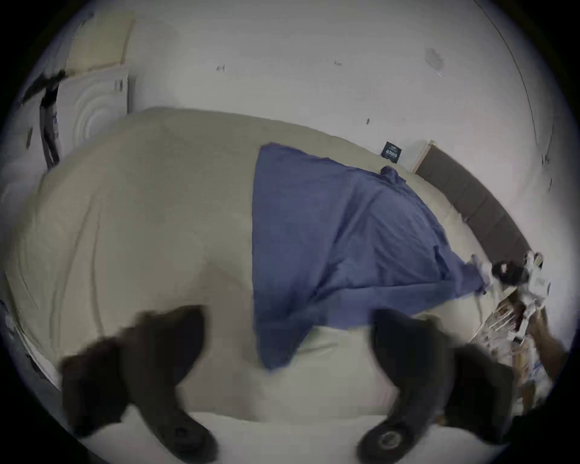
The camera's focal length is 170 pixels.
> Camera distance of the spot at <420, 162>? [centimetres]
106.9 centimetres
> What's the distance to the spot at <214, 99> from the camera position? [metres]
0.746 metres
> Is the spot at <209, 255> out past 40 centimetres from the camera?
no
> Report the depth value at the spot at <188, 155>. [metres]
0.304 metres
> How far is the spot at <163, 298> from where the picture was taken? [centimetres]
13.0 centimetres
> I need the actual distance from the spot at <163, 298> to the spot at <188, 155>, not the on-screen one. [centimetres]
30.5 centimetres
